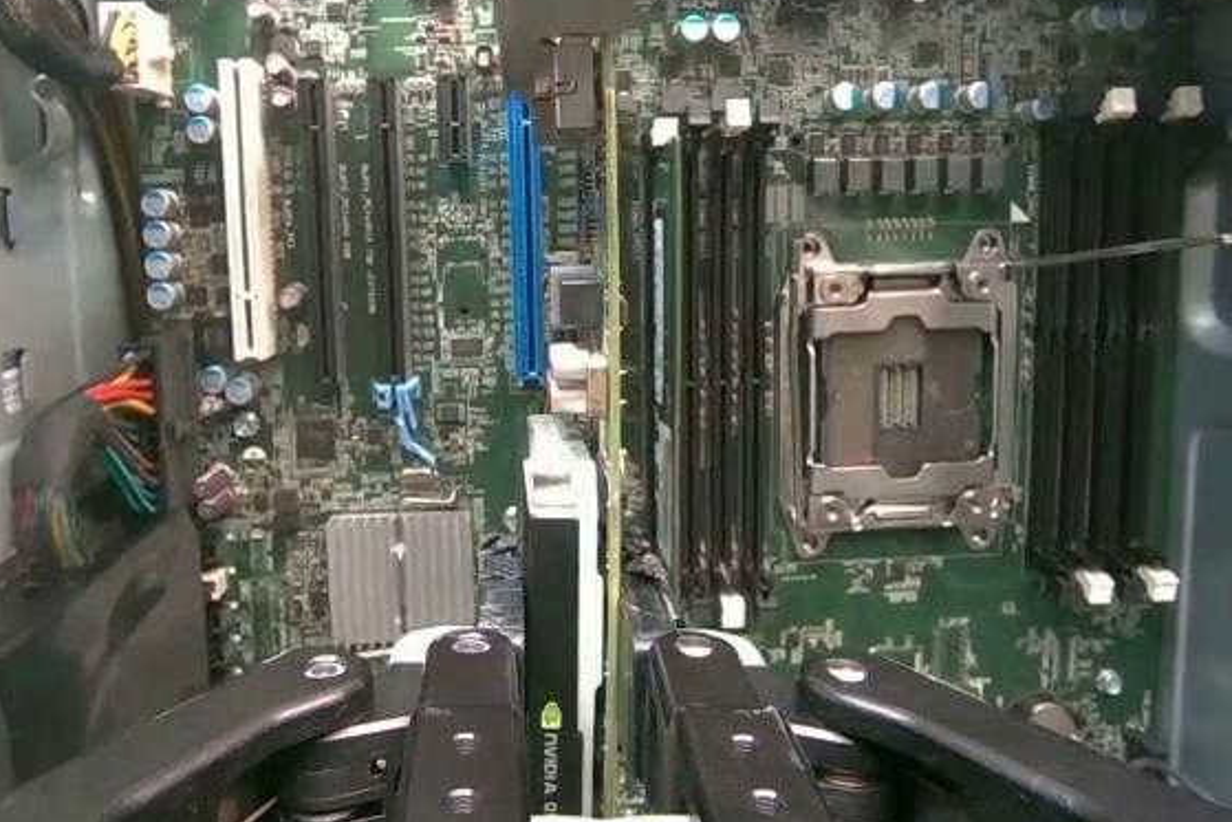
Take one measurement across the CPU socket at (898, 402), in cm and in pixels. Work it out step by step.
Physical size ≈ 8.3 cm
Edges: (895, 265), (902, 527)
Size in pixels = √((902 − 895)² + (527 − 265)²) = 262 px
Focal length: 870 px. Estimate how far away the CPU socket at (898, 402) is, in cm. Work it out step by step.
Distance from the camera = focal length × physical size ÷ size in pixels = 870 × 8.3 ÷ 262 = 27.6 cm
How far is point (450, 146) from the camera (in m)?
0.25
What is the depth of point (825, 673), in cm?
10.0
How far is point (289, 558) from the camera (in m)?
0.27
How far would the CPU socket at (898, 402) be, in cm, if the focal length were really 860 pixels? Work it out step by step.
Distance from the camera = focal length × physical size ÷ size in pixels = 860 × 8.3 ÷ 262 = 27.2 cm
